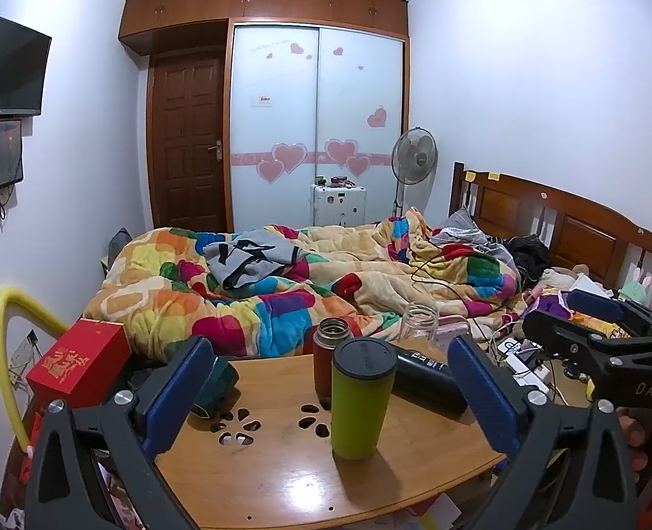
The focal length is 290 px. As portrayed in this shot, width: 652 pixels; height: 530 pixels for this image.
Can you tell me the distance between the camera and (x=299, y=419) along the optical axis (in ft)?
1.28

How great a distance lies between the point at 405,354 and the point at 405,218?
885mm

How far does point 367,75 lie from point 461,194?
1328 mm

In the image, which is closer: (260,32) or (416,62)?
(260,32)

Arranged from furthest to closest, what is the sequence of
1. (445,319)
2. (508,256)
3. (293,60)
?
(293,60)
(508,256)
(445,319)

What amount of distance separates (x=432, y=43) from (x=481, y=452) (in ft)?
8.31

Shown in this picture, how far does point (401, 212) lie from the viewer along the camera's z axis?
241.1 cm

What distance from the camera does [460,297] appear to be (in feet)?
2.95

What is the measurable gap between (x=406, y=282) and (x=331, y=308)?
0.29 metres

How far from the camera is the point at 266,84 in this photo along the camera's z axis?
1.92 metres

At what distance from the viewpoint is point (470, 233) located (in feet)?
3.24

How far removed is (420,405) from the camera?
1.339 feet

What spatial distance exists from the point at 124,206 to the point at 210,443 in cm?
255.2

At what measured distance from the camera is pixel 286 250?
3.368ft

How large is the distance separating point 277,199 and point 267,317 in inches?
69.78

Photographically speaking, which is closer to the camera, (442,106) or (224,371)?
(224,371)

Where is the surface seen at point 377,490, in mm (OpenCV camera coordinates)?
(63, 286, 271)

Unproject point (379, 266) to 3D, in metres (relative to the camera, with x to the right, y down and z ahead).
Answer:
(0.197, 0.005, 1.041)

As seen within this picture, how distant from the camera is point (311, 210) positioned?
241.6cm

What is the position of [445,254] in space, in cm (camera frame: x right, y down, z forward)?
(43.7, -3.6, 97.8)

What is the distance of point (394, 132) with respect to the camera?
230.1 centimetres

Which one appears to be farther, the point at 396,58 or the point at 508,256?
the point at 396,58

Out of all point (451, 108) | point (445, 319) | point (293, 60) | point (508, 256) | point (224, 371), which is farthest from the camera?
point (293, 60)
